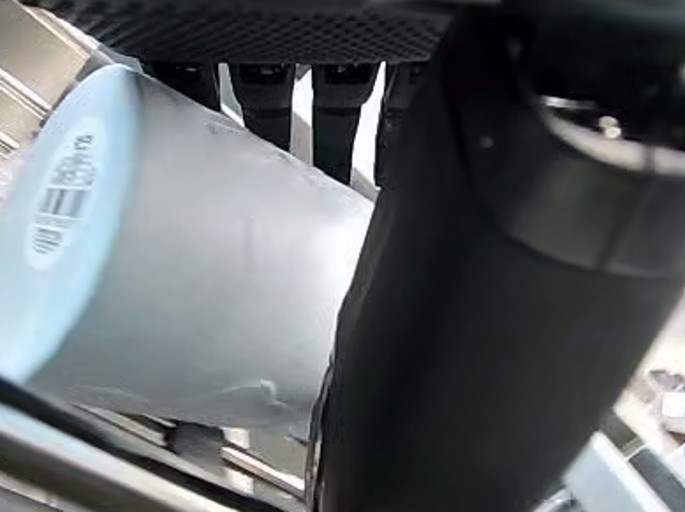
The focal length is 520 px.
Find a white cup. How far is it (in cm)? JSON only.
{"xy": [184, 278], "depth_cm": 8.3}
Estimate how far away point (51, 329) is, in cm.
7.9
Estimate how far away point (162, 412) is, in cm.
9.0
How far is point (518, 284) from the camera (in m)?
0.051
